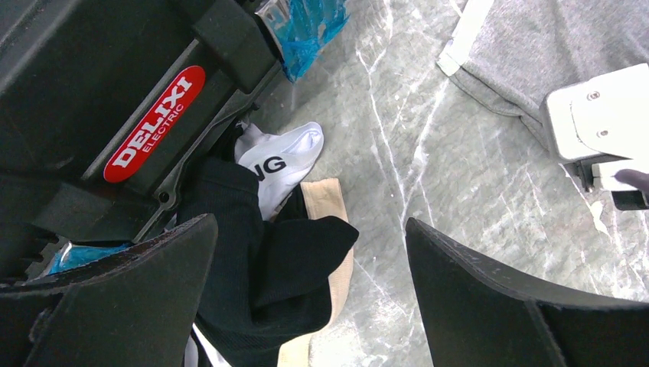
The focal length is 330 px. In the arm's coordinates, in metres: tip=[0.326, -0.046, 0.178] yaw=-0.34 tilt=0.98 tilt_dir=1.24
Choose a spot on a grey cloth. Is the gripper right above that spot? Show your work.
Grey cloth: pixel (550, 42)
Going straight down, the gripper lands at: (317, 221)
Error right in the picture ≈ 0.222 m
Error up in the picture ≈ 0.176 m
Picture right, in the arm's axes = (cos(yaw), sin(yaw)) = (cos(-0.34), sin(-0.34)) = (0.943, -0.333)
Picture up, in the arm's axes = (-sin(yaw), cos(yaw)) = (0.333, 0.943)
Move = error right * picture right + error up * picture up = 0.222 * (0.943, -0.333) + 0.176 * (0.333, 0.943) = (0.268, 0.092) m
New position = tip + move = (0.326, -0.046) + (0.268, 0.092) = (0.594, 0.046) m
Length of the move = sqrt(0.268^2 + 0.092^2) = 0.283 m
Lined up (within 0.02 m)? 0.283 >= 0.02, so no
